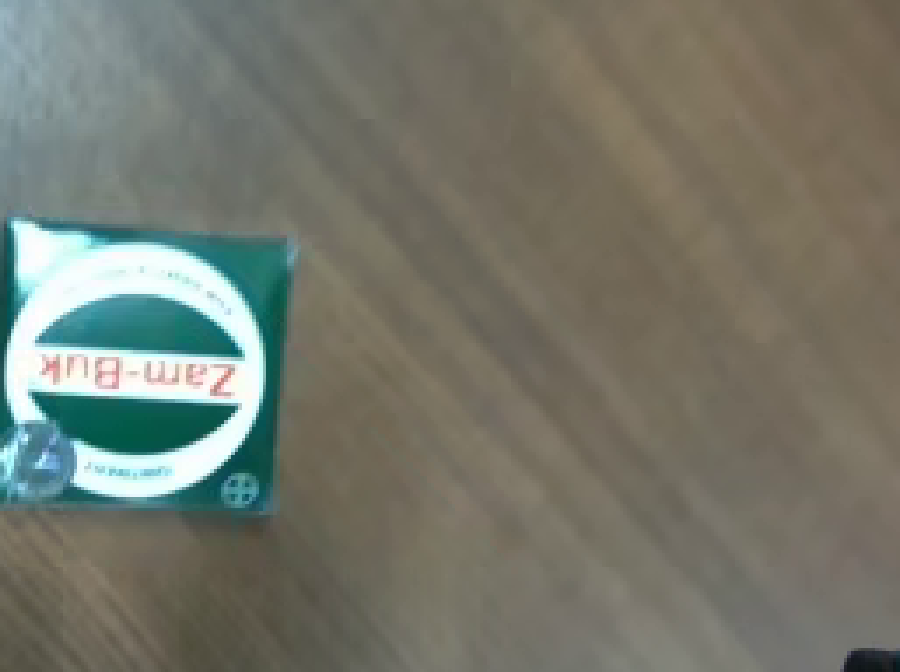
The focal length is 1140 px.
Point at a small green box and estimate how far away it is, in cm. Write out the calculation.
Location: (141, 313)
Edge pixels: (130, 504), (150, 232)
Size in the image = sqrt((150 - 130)**2 + (504 - 232)**2) = 273 px
True size ~ 6.1 cm
Distance = focal length * true size / size in the image = 1140 * 6.1 / 273 = 25.5 cm
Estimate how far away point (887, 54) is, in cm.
31.4
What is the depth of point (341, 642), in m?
0.293
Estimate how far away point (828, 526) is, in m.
0.320
